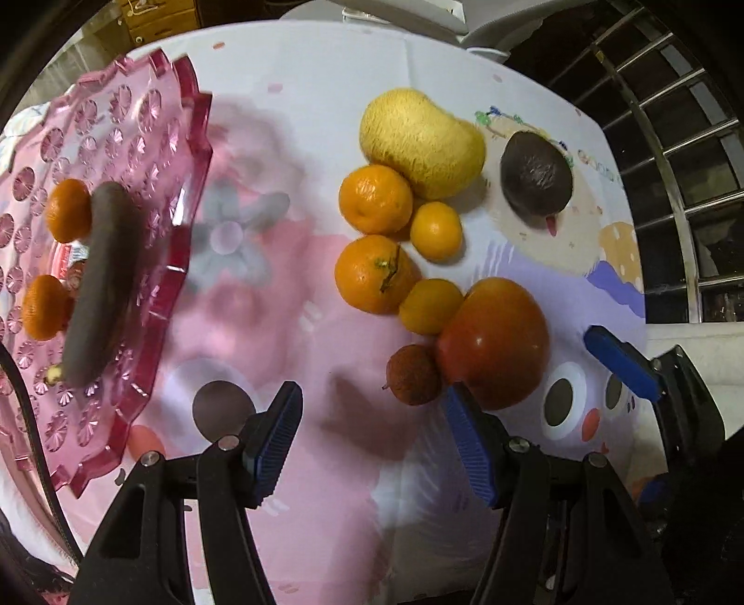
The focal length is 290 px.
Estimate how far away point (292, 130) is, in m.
0.163
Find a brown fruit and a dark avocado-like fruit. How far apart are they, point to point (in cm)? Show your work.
Brown fruit: at (414, 381), depth: about 14.3 cm
Dark avocado-like fruit: at (535, 173), depth: about 14.7 cm
Offset across the image: about 15.2 cm
Depth offset = 14.7 - 14.3 = 0.4 cm
Total distance = sqrt(offset across the image^2 + depth offset^2) = sqrt(15.2^2 + 0.4^2) = 15.2 cm
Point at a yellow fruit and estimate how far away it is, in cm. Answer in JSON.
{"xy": [437, 150], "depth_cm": 11.9}
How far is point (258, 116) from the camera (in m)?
0.158
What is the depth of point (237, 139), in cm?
15.5
